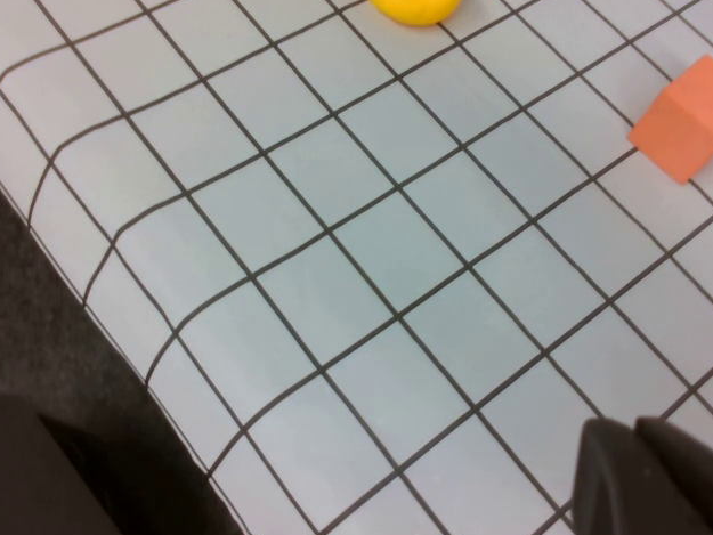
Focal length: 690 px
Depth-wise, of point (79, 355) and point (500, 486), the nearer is point (500, 486).
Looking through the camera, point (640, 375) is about 29.4 cm away.
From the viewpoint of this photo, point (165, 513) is 84.5 cm away.
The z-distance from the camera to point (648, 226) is 32.7 cm.
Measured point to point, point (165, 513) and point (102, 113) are 66.1 cm apart.
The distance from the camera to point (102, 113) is 31.2 cm.
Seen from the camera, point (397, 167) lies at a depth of 32.3 cm.
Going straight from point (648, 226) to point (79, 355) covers 78.1 cm.
